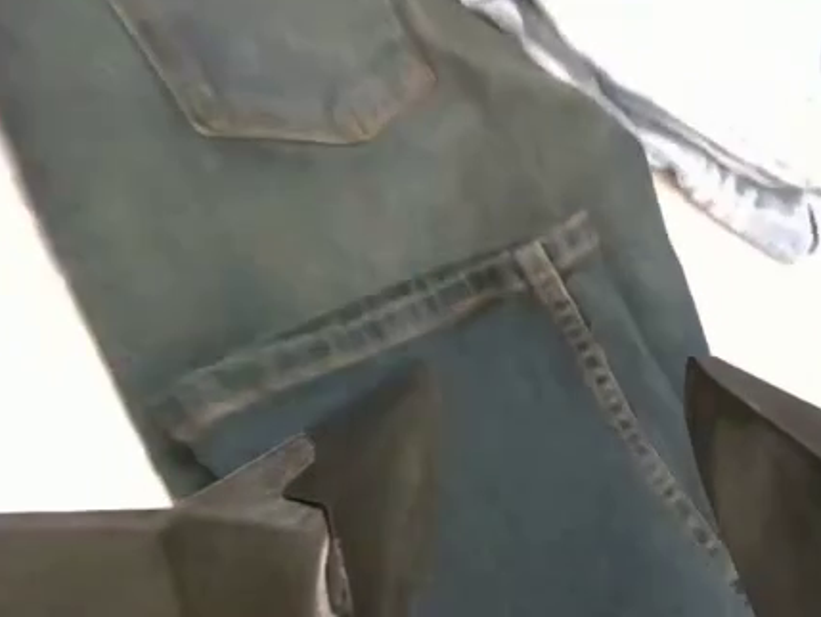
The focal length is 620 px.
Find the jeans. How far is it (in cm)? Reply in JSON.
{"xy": [339, 202], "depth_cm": 28.1}
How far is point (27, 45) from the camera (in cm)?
24.0
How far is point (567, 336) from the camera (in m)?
0.313
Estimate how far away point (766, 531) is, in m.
0.080
